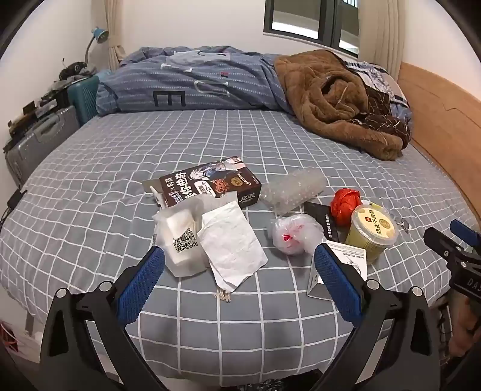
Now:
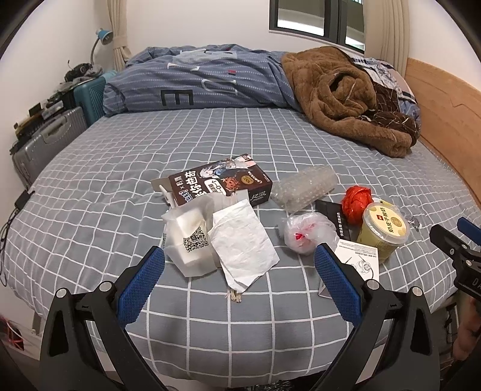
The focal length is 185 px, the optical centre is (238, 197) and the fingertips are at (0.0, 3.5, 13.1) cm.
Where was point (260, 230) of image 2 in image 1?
[249, 231]
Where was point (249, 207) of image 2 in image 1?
[238, 209]
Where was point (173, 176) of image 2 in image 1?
[164, 177]
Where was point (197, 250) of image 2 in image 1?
[186, 251]
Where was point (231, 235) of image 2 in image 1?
[221, 236]
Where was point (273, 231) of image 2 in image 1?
[261, 232]
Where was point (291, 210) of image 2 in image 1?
[280, 211]
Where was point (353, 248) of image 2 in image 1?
[341, 250]
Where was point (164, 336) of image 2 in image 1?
[156, 335]
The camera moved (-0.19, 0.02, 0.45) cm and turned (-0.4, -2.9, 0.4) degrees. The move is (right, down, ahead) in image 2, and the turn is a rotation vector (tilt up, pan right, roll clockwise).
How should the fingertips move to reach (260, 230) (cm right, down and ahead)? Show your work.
Same point in image 1: (249, 231)
Lens distortion: small
Without the rotation = (249, 231) rotated by (0.4, 2.9, -0.4) degrees = (259, 230)
Parallax in x = 259 - 260 = -1 px, too small to triangulate
Depth ~ 22.4 cm
Right of the camera = (x - centre x) * depth / focal length = (260 - 238) * 22.4 / 185 = 2.7 cm
Down from the camera = (y - centre y) * depth / focal length = (230 - 197) * 22.4 / 185 = 4.0 cm
From the fingertips = (right, down, depth) - fingertips = (2.7, 4.0, 22.4) - (0.0, 3.5, 13.1) = (2.7, 0.5, 9.3) cm
Would closing now pinch that exact spot? no
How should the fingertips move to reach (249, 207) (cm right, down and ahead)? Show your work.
Same point in image 1: (238, 209)
Lens distortion: small
Without the rotation = (238, 209) rotated by (0.4, 2.9, -0.4) degrees = (247, 208)
Parallax in x = 247 - 249 = -2 px, too small to triangulate
Depth ~ 22.4 cm
Right of the camera = (x - centre x) * depth / focal length = (249 - 238) * 22.4 / 185 = 1.3 cm
Down from the camera = (y - centre y) * depth / focal length = (207 - 197) * 22.4 / 185 = 1.2 cm
From the fingertips = (right, down, depth) - fingertips = (1.3, 1.2, 22.4) - (0.0, 3.5, 13.1) = (1.3, -2.3, 9.3) cm
Would closing now pinch that exact spot? no
